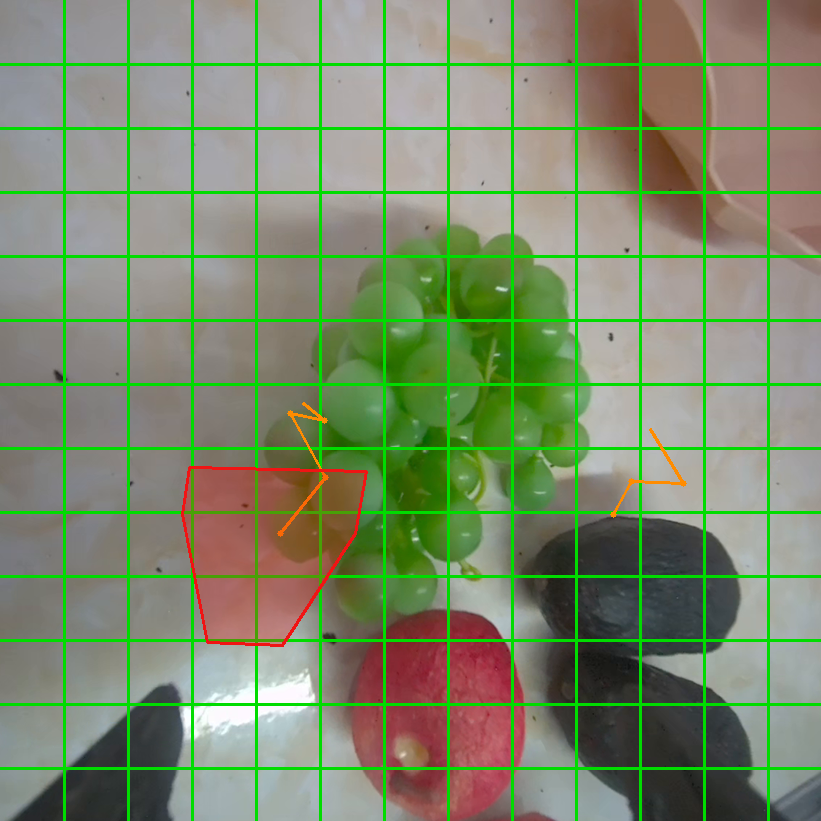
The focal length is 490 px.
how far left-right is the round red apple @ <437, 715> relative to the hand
12 millimeters to the right
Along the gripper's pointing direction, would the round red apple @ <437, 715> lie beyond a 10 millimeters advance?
yes
